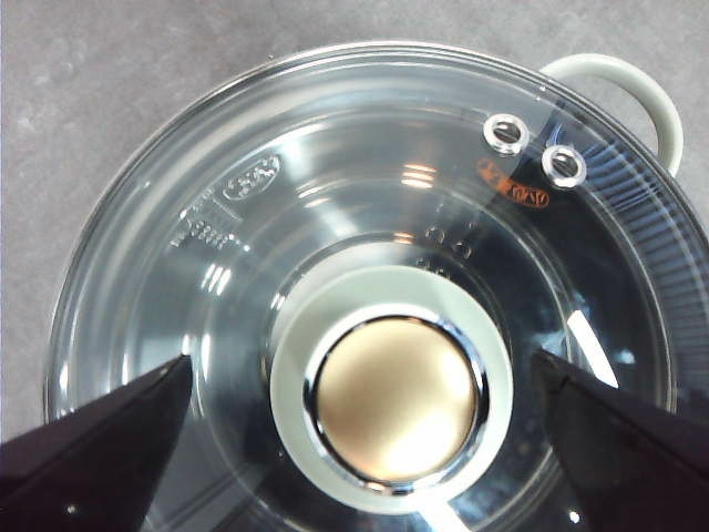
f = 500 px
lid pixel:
x=366, y=278
